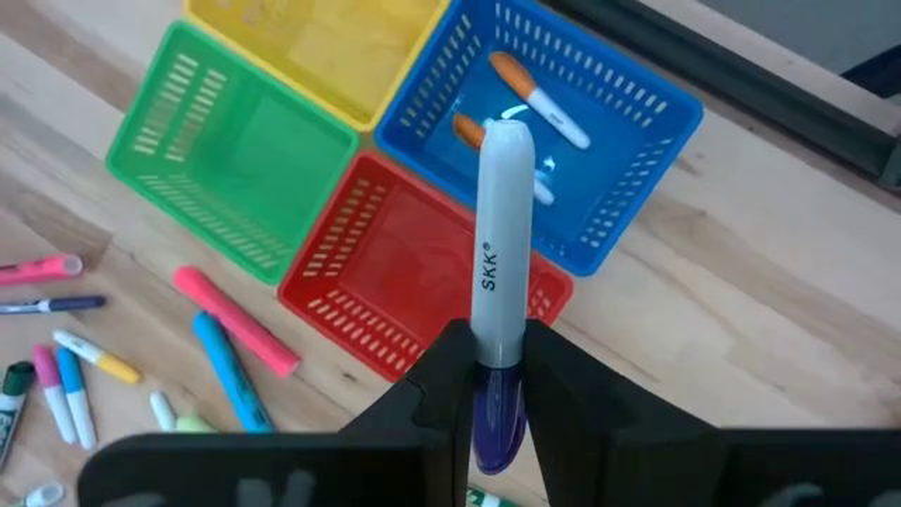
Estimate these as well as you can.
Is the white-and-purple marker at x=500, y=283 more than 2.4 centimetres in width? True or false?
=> False.
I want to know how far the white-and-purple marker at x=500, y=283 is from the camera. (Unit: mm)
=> ~90 millimetres.
